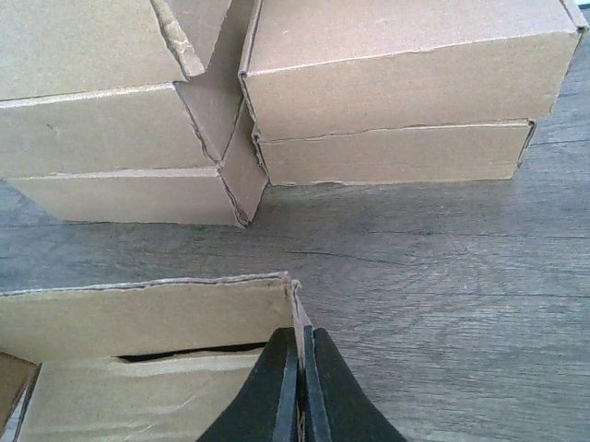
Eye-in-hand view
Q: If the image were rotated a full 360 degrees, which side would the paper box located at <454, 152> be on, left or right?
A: right
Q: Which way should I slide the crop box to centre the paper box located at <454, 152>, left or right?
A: right
